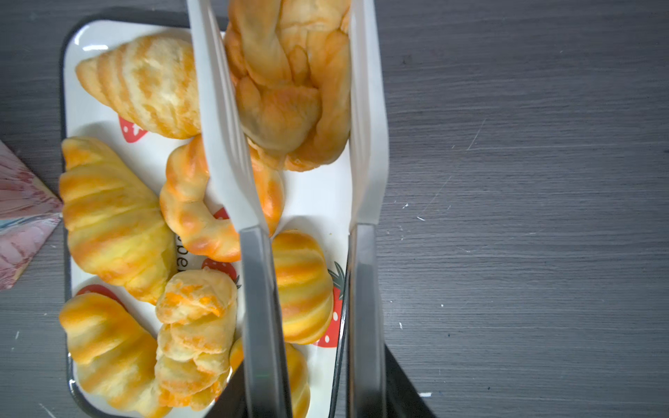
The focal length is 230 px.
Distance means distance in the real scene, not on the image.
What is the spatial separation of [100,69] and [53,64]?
0.095 metres

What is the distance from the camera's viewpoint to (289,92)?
0.330ft

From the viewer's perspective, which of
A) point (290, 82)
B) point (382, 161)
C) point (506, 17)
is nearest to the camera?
point (382, 161)

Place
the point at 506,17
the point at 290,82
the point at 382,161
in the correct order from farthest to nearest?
the point at 506,17, the point at 290,82, the point at 382,161

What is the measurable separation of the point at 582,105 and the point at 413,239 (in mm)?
173

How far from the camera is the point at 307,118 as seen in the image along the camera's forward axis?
0.103 metres

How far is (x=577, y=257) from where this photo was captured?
8.30 inches

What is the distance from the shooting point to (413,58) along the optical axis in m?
0.200

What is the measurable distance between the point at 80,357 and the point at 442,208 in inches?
13.48

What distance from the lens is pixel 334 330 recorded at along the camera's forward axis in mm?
219

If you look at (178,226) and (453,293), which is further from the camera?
(453,293)

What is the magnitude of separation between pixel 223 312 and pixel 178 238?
8.4 cm

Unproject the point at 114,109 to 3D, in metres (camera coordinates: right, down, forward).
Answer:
(-0.163, -0.077, 0.188)

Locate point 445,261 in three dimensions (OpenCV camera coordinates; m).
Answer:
(0.118, 0.043, 0.218)

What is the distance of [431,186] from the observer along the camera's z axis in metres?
0.211

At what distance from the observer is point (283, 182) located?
0.215 metres

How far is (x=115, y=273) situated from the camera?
0.188 m

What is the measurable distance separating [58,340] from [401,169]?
1.282 feet

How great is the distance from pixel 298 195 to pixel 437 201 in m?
0.126

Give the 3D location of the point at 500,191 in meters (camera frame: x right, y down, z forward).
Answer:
(0.162, -0.016, 0.208)

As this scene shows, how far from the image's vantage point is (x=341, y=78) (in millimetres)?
98

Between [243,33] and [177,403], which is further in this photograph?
[177,403]
